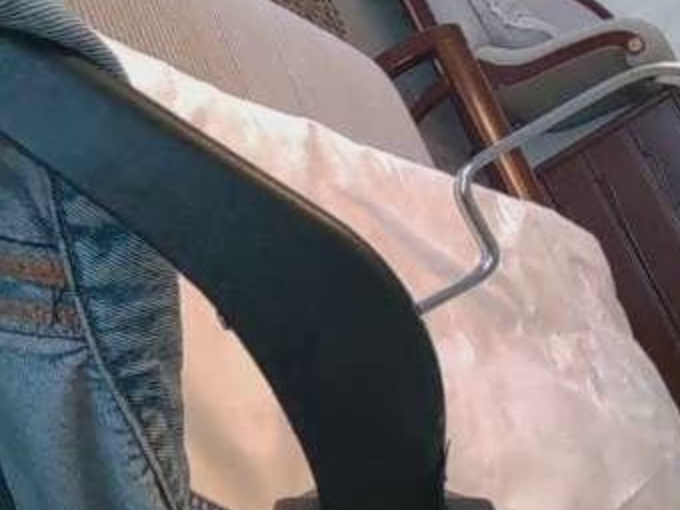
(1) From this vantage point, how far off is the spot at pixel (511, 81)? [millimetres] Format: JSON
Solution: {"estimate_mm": 2801}
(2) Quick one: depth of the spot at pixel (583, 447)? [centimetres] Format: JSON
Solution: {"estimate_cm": 83.6}
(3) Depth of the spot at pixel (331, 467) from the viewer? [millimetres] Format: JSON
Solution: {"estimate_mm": 199}
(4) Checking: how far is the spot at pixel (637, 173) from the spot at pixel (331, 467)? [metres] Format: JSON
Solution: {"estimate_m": 2.826}
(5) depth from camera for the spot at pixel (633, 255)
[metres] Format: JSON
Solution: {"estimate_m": 2.777}
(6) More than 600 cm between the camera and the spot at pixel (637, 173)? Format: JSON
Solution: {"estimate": false}
